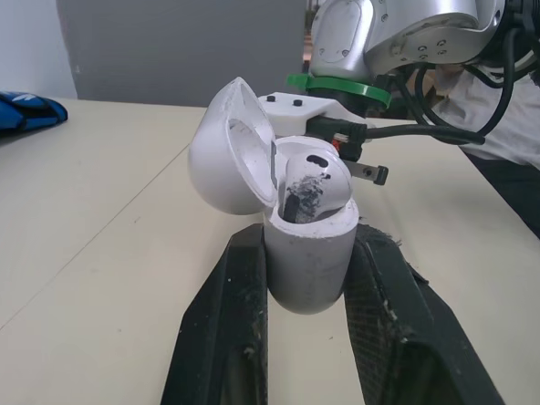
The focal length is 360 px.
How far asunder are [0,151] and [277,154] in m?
0.539

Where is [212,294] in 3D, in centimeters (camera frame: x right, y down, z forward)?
(-1.0, 1.7, 6.5)

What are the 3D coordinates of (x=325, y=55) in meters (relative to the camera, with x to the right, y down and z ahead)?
(0.039, -0.104, 0.253)

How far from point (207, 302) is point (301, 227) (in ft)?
0.074

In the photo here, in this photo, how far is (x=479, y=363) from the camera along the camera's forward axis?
0.187 ft

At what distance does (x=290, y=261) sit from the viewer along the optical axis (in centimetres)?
7.4

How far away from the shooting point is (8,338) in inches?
8.79

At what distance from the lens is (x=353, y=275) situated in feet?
0.256

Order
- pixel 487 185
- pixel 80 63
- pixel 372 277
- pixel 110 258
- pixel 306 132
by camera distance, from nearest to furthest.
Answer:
pixel 372 277, pixel 306 132, pixel 110 258, pixel 487 185, pixel 80 63

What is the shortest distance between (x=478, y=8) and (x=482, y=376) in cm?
24.7

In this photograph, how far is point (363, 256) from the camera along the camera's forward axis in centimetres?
7.3

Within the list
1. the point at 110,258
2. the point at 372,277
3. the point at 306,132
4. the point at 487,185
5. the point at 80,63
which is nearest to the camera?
the point at 372,277

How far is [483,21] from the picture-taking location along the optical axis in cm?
22.3

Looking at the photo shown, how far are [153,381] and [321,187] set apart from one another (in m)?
0.182

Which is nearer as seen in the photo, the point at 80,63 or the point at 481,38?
the point at 481,38

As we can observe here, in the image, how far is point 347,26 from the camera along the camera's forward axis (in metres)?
0.243

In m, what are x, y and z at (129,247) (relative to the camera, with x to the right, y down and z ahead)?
(-0.119, 0.038, 0.305)

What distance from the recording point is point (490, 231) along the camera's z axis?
0.344 metres

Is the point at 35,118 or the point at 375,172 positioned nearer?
the point at 375,172

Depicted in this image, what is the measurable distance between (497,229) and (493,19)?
207 millimetres

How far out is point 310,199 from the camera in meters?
0.071

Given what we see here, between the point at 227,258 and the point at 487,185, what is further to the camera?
the point at 487,185
